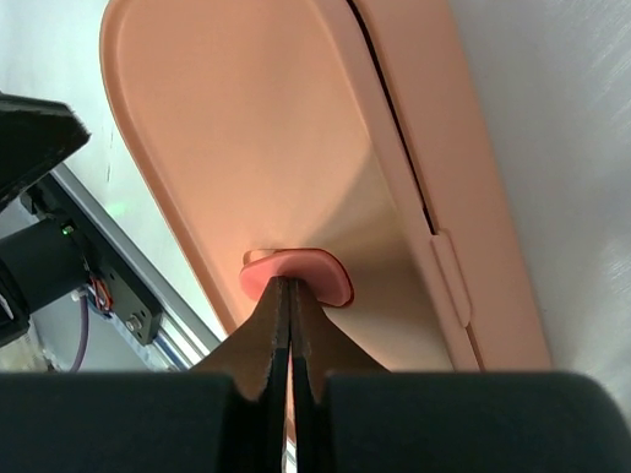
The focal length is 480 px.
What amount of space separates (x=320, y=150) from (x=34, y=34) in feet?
0.907

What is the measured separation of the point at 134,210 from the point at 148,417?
304 mm

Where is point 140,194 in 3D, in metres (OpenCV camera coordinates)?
(-0.111, -0.027, 0.298)

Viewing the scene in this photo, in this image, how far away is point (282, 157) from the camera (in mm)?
119

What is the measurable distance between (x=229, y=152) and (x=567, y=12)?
8.9cm

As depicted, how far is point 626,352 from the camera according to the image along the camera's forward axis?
14.1 cm

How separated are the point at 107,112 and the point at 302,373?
0.823 ft

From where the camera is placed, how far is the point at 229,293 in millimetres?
175

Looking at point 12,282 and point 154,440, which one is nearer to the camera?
point 154,440

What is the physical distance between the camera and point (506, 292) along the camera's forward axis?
13.0cm

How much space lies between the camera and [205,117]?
0.131 m

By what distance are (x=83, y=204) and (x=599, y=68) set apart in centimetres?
34.9

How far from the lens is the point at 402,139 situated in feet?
0.324

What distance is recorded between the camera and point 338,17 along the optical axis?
90 millimetres

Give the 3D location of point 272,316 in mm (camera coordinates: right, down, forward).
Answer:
(-10, 18, 107)

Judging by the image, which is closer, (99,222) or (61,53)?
(61,53)

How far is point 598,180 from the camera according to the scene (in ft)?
0.405

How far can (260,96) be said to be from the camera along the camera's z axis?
0.112 meters

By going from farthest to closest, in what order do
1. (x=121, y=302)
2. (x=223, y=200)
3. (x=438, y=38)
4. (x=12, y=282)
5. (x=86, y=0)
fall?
1. (x=121, y=302)
2. (x=12, y=282)
3. (x=86, y=0)
4. (x=223, y=200)
5. (x=438, y=38)

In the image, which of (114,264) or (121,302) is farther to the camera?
(121,302)

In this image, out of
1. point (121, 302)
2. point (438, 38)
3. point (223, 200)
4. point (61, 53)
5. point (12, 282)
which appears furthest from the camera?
point (121, 302)

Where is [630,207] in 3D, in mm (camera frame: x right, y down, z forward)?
(79, -7, 122)
